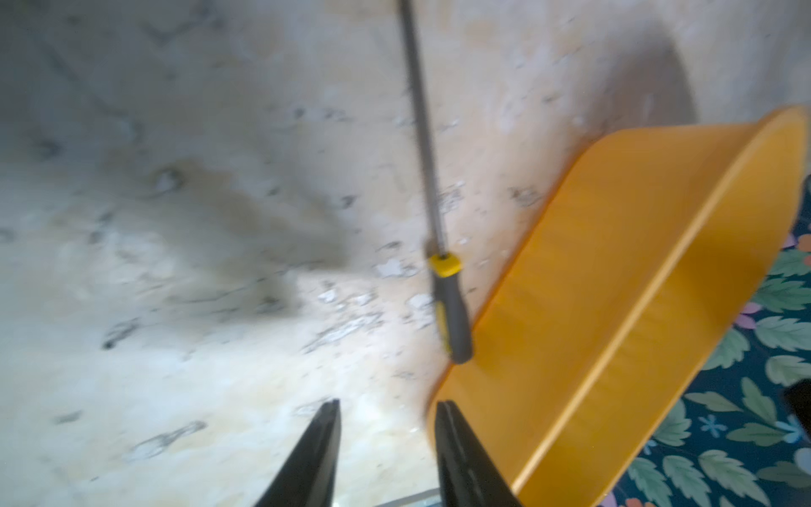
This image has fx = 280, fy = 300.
Before approaching the handle located at x=446, y=266, the arm must first move 1 inch right and 1 inch up.
In the pointing direction, the distance still to close between the jaws and the handle located at x=446, y=266 is 2 inches.
